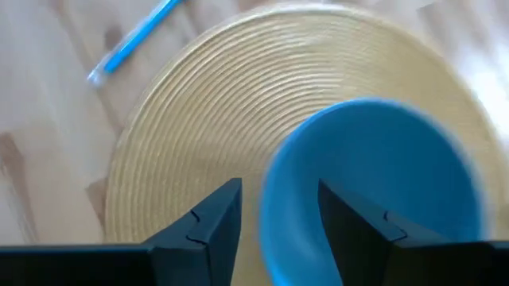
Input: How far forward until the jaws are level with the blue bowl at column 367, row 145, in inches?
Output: 3.5in.
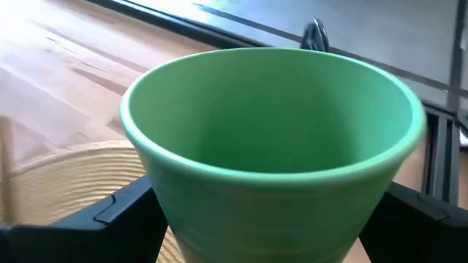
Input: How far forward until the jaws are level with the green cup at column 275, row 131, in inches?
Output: 0.5in.
